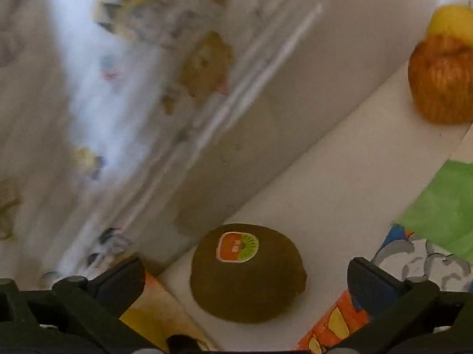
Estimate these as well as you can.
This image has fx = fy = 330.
Which vertical rule-of-thirds line is the yellow fruit located at column 465, row 26 farther from: right or left?
left
Turn the picture a quarter turn clockwise: would the brown kiwi located at column 247, row 273 be below or above the orange-red apple located at column 447, row 79?
above
Trimming the picture strip by strip from its bottom, does the yellow fruit located at column 465, row 26 survive longer than the brown kiwi located at column 247, row 273?
yes
If you cut the photo vertically between the brown kiwi located at column 247, row 273 and the yellow fruit located at column 465, row 26, would the yellow fruit located at column 465, row 26 be on the right-hand piece?
yes
